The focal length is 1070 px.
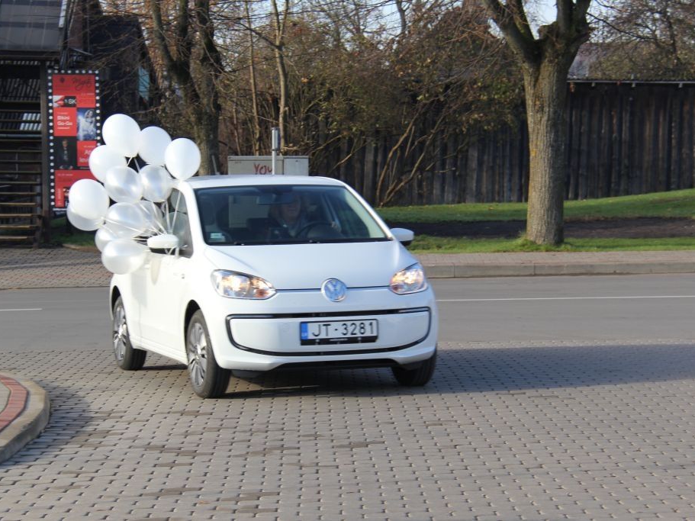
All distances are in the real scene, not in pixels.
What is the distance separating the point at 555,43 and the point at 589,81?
14415 mm

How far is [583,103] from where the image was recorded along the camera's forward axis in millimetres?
33411

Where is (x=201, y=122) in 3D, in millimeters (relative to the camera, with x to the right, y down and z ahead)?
(-2853, -2690, 20788)

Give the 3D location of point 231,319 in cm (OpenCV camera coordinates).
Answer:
(-79, 41, 727)

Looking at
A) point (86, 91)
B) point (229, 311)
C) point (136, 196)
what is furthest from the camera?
point (86, 91)

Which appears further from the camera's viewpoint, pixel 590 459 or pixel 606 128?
pixel 606 128

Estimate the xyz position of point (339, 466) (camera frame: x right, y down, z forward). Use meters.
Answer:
(-0.04, 1.13, 5.85)

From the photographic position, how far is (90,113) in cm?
2219

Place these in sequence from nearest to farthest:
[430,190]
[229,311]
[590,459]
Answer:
[590,459] → [229,311] → [430,190]

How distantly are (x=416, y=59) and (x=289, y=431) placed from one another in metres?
23.6

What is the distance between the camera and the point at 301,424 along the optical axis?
6.90m

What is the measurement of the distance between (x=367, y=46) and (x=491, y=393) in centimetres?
2052

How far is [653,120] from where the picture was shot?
1330 inches

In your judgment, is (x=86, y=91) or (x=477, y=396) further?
(x=86, y=91)

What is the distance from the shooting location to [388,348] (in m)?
7.46

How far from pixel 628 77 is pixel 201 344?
1583 inches

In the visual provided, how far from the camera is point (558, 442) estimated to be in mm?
6300

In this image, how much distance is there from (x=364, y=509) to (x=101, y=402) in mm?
3315

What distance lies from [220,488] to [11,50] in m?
18.1

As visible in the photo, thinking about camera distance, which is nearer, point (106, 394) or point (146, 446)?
point (146, 446)

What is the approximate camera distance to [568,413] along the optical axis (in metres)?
7.08

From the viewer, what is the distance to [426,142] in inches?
1273

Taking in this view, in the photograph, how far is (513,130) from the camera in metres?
32.8
